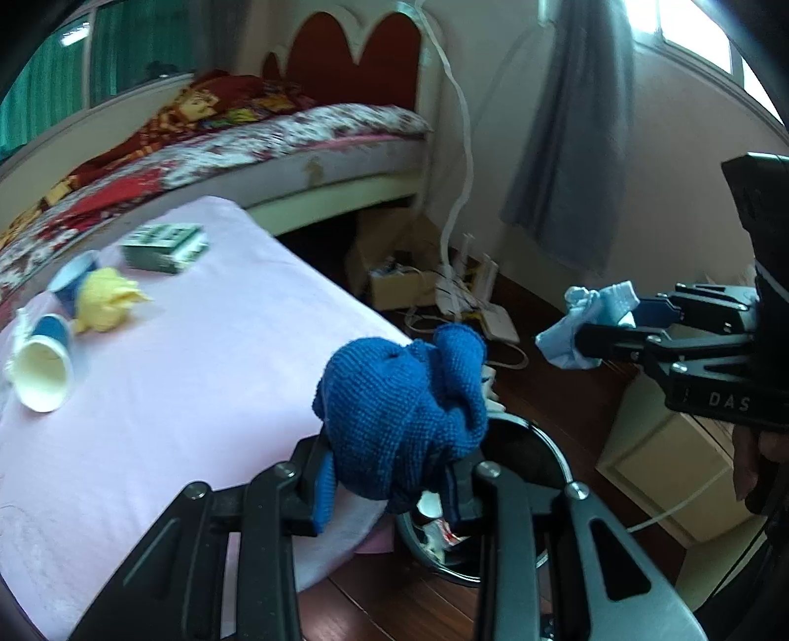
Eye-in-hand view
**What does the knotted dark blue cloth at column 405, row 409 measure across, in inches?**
2.0

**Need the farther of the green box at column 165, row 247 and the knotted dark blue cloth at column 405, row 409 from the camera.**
green box

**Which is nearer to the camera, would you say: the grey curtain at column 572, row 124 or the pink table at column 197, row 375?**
pink table

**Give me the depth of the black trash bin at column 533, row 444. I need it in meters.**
0.379

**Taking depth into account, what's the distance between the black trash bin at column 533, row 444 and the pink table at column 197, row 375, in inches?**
16.4

